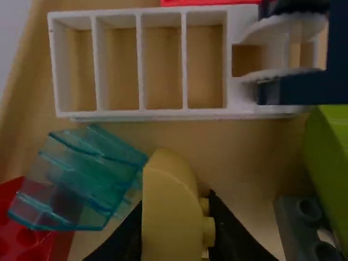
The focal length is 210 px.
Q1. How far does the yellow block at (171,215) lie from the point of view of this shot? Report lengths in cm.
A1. 6.9 cm

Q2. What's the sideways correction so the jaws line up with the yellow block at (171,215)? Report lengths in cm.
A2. 0.3 cm left

